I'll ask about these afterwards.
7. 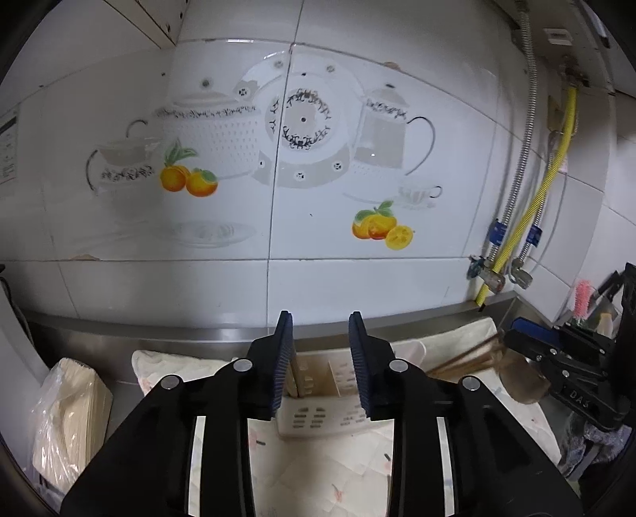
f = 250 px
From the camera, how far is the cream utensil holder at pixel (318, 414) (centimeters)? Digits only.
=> 23.9
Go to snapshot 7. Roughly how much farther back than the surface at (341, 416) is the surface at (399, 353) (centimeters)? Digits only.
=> 5.6
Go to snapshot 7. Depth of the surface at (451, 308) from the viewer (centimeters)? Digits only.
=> 43.6
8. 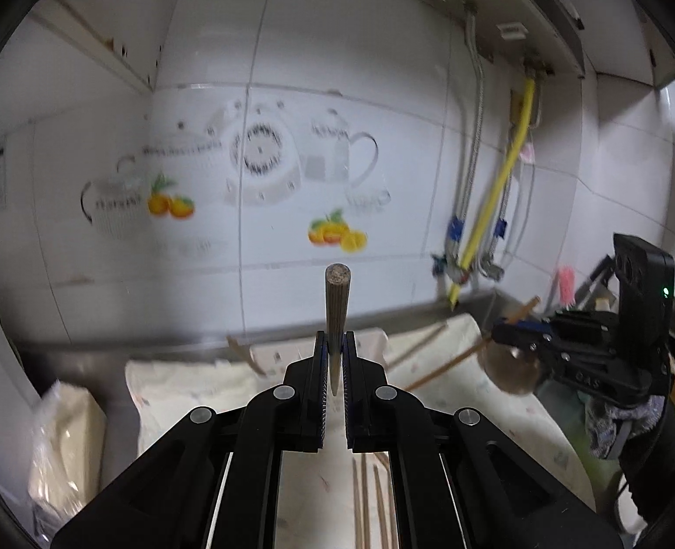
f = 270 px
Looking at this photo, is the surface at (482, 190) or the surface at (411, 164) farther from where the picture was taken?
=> surface at (482, 190)
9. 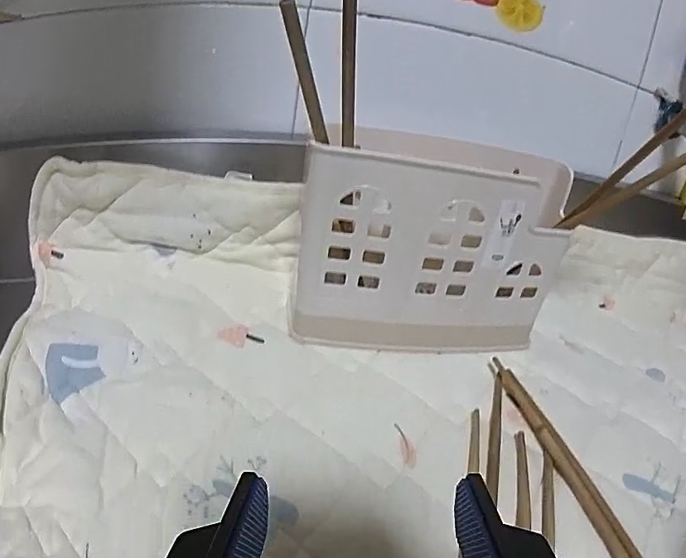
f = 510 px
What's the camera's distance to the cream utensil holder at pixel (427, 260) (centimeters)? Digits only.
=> 33.1
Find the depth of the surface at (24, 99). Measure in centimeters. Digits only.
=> 34.7
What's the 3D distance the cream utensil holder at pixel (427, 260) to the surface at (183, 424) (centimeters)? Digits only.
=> 18.4
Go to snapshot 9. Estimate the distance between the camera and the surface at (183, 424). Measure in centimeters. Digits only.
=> 27.6
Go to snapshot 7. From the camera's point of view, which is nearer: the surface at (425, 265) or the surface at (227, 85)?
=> surface at (227, 85)
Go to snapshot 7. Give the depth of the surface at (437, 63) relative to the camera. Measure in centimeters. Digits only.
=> 21.7
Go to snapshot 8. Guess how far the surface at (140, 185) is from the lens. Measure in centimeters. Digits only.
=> 25.6
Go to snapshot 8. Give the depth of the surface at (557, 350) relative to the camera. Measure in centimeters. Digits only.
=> 14.3
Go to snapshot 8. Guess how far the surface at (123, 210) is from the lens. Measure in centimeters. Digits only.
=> 25.7
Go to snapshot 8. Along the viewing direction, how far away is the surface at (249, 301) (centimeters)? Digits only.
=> 39.1
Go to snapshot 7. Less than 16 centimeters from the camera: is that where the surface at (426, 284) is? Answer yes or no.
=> No
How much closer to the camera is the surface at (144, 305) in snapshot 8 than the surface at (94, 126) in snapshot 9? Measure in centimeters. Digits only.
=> 5.7
